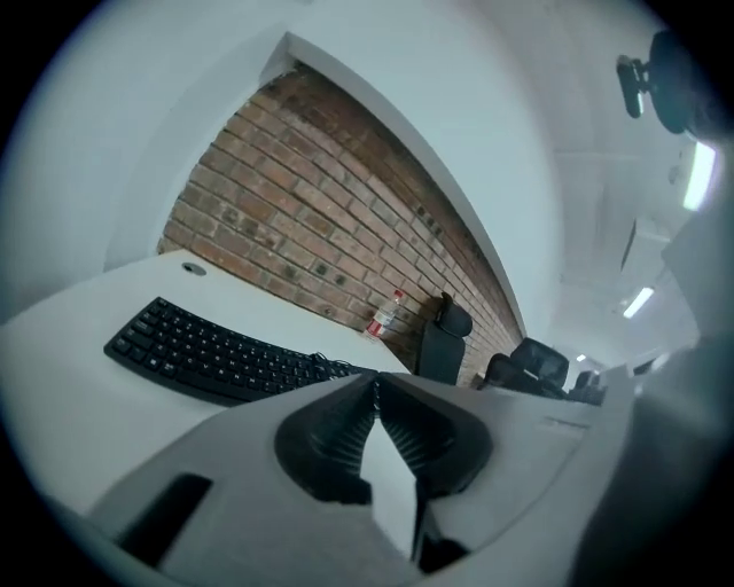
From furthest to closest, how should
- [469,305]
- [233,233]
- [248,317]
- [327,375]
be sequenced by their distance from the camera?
[469,305]
[233,233]
[248,317]
[327,375]

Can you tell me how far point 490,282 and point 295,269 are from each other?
1.278 m

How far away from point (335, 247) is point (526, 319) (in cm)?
206.9

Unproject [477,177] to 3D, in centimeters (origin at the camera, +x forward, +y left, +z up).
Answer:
(55.3, -43.2, 46.7)

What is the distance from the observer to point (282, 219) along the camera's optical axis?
19.28 inches

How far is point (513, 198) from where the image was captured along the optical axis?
2.196 ft

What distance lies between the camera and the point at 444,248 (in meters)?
0.821

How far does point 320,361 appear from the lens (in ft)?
1.000

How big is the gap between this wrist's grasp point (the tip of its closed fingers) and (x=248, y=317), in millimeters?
371

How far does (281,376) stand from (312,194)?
0.529 m

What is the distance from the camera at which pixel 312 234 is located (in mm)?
545

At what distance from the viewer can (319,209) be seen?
529mm

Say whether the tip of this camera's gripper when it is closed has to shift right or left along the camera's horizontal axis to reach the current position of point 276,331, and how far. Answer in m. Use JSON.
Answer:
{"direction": "left", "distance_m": 0.226}

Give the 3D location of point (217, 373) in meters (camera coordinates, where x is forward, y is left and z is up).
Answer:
(0.153, 0.180, -0.095)

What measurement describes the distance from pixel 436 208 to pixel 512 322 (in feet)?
5.935

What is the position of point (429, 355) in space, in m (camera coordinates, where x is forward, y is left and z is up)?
(0.680, -0.249, -0.265)

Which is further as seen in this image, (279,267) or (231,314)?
(279,267)

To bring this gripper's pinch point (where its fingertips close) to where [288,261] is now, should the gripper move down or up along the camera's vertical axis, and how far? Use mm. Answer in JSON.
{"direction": "up", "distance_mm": 156}

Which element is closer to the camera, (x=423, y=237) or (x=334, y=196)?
(x=334, y=196)

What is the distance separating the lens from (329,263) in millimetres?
600

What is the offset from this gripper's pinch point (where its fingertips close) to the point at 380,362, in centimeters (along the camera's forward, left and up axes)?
(44.2, -2.6, -18.0)

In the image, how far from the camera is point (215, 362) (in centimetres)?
16.2

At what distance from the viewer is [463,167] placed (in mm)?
519

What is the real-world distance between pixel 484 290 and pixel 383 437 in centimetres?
122.1

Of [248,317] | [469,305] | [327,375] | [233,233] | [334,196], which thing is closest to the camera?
[327,375]

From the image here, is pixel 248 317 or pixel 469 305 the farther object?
pixel 469 305

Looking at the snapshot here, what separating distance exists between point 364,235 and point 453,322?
1.969 ft
